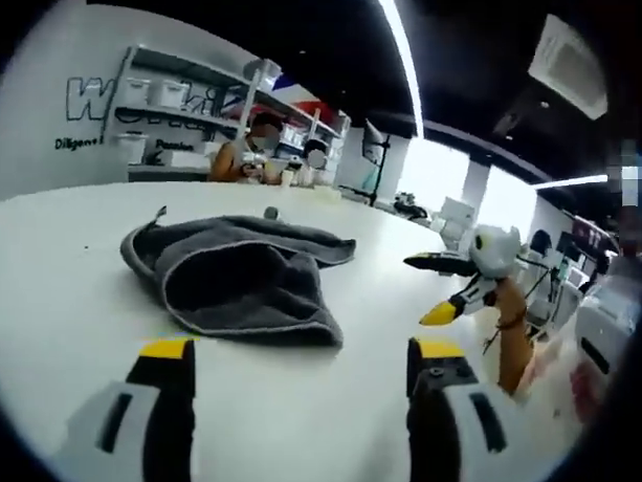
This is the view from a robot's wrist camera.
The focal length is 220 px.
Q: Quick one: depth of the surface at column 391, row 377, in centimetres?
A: Somewhere near 19.7 cm.
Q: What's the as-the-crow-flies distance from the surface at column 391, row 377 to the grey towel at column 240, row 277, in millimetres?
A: Just about 211 mm.
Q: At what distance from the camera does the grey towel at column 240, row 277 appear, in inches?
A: 9.9 in from the camera.
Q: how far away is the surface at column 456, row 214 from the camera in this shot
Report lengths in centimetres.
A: I'd estimate 493.9 cm.
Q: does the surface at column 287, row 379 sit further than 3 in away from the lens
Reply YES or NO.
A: YES
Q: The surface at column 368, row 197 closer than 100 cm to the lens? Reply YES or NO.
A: NO
